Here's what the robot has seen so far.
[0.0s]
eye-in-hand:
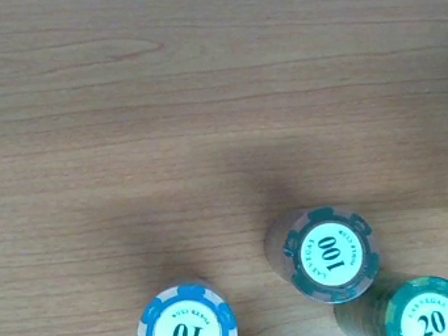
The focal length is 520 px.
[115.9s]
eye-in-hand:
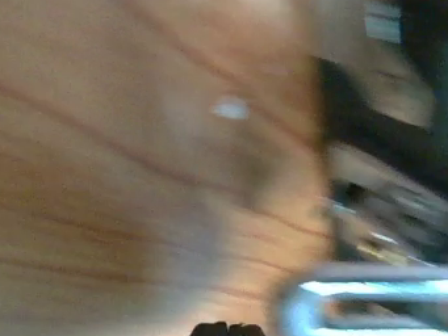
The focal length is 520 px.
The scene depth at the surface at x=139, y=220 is 0.078m.
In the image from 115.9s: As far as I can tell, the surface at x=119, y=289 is 0.083m from the camera.
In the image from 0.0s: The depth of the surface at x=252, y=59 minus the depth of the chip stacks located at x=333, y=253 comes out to 0.081m.
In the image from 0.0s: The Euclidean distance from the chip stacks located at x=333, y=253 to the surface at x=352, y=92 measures 0.117m.
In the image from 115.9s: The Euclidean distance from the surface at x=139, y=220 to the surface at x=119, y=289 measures 0.013m.
